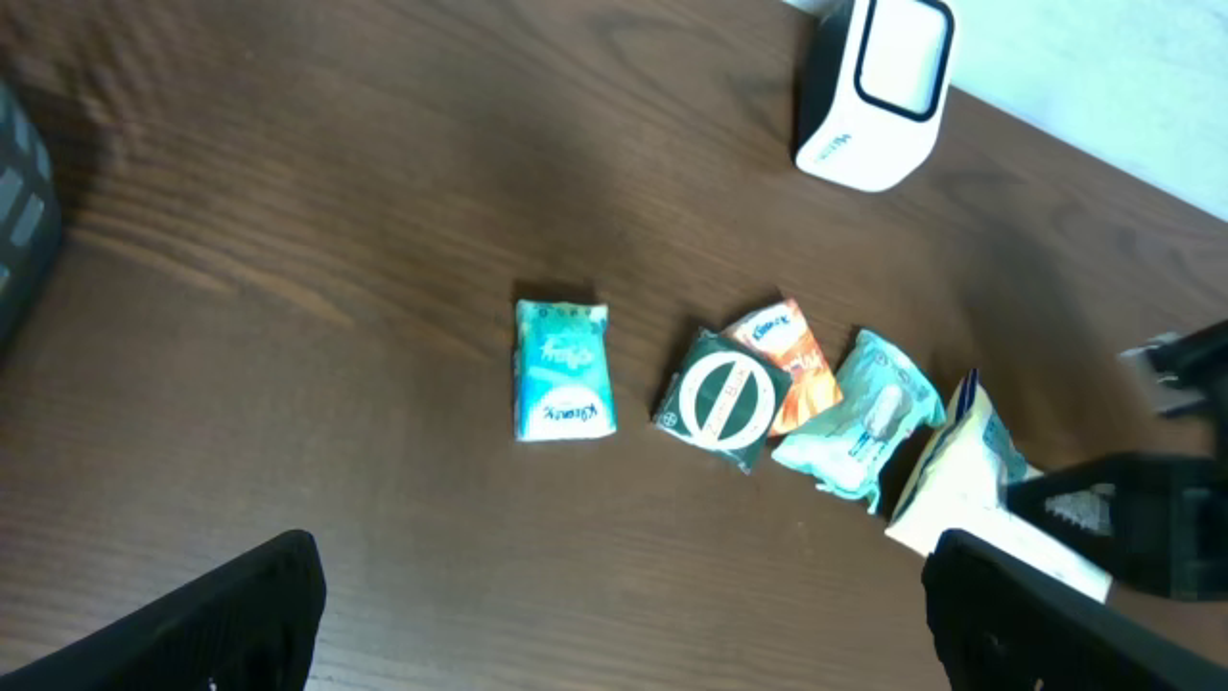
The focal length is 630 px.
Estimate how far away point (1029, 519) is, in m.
0.36
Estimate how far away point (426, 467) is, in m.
0.33
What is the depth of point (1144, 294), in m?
0.58
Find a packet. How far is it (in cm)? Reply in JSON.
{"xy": [565, 396], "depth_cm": 33.0}
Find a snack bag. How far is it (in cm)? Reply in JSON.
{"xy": [837, 450], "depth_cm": 37.9}
